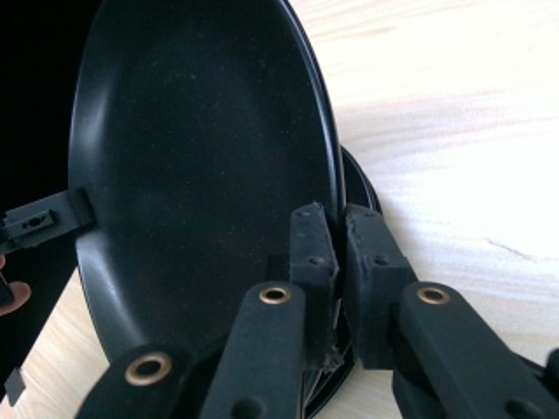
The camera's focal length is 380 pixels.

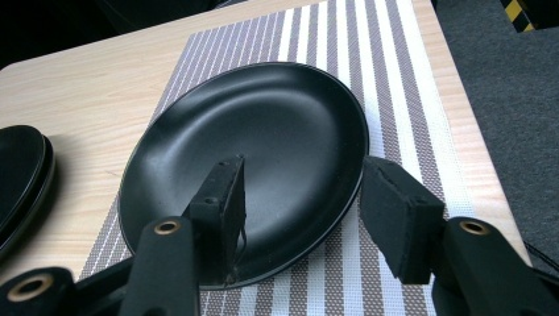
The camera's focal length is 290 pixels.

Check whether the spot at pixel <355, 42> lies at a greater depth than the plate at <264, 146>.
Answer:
Yes
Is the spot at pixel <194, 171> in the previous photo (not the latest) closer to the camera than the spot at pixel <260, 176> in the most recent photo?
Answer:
Yes
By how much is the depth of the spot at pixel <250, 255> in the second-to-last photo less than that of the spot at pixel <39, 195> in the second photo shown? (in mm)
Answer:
104 mm
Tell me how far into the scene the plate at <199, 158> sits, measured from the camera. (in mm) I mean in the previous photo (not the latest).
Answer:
196 mm
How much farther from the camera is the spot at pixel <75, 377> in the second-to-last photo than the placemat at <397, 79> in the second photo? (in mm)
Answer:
106 mm
